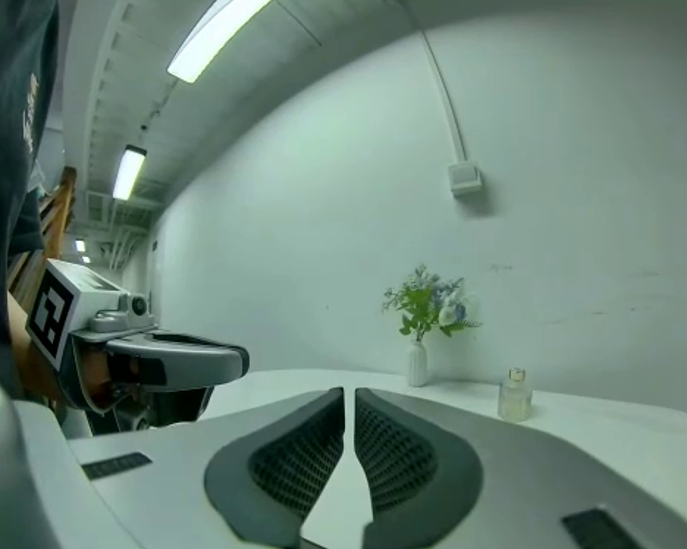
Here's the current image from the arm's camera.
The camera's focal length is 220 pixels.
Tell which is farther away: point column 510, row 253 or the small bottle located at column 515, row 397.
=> point column 510, row 253
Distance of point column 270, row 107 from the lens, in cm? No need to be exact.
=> 127
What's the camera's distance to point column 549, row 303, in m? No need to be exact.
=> 0.46
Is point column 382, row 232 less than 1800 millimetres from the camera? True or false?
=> True
